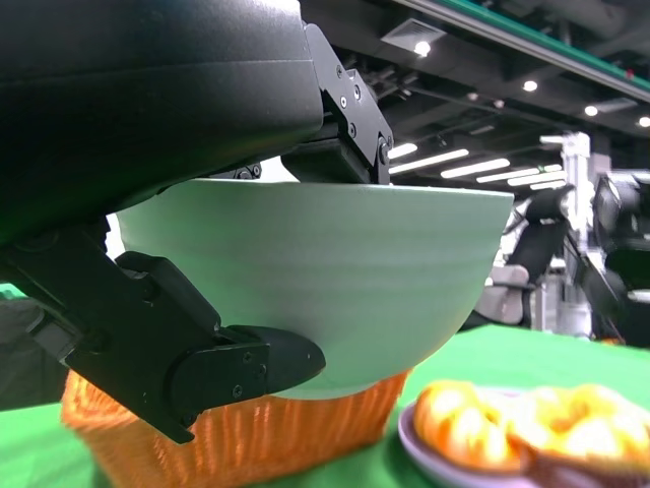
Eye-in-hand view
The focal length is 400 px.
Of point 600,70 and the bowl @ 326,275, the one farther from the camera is point 600,70.
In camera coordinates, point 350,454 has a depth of 0.35 metres.
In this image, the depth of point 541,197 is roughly 2.06 metres.
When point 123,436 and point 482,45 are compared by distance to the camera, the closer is point 123,436.
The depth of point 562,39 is 4.09 metres.
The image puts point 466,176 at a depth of 5.79 metres.
